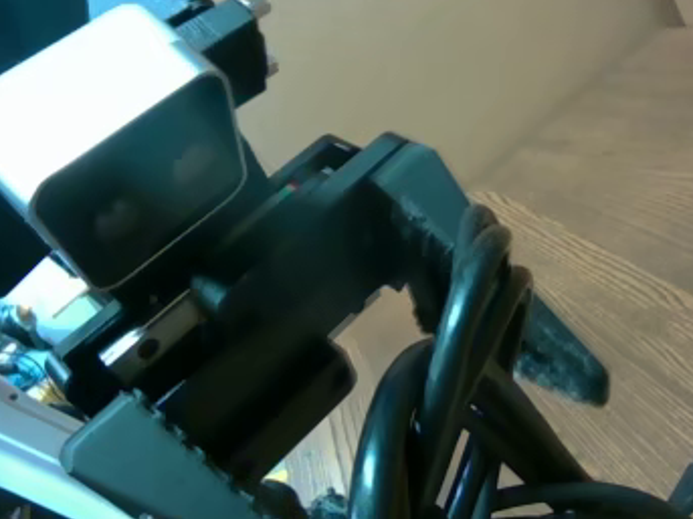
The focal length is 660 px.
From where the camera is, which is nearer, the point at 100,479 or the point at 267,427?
the point at 100,479

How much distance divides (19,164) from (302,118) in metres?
0.863

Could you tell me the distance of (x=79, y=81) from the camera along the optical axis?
11.9 cm

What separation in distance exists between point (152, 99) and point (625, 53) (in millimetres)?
1050

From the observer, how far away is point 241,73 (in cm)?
13.9

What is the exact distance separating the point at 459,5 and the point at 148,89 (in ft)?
3.009

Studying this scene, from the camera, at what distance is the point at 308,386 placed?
0.191 metres

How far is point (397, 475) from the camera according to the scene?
8.0cm

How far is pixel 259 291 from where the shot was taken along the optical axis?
0.168 metres

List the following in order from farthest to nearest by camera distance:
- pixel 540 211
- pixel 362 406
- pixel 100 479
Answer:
pixel 540 211 → pixel 362 406 → pixel 100 479

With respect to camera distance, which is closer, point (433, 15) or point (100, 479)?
point (100, 479)

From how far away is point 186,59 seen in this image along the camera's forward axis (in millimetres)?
121

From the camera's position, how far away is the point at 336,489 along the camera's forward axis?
2.153ft

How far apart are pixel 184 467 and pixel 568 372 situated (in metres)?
0.091

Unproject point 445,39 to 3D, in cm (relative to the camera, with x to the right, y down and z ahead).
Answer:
(14.5, -31.9, 96.0)

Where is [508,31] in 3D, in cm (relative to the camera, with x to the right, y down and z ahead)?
(24.1, -33.8, 97.3)

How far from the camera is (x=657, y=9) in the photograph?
100.4cm

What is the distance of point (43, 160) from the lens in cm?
11.3

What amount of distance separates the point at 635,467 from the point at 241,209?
392mm

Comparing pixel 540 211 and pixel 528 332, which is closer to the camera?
pixel 528 332

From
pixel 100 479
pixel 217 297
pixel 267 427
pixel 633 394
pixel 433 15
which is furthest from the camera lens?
pixel 433 15

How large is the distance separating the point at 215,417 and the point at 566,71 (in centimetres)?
96.9

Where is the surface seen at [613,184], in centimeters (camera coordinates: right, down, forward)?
(31.2, -8.8, 74.8)
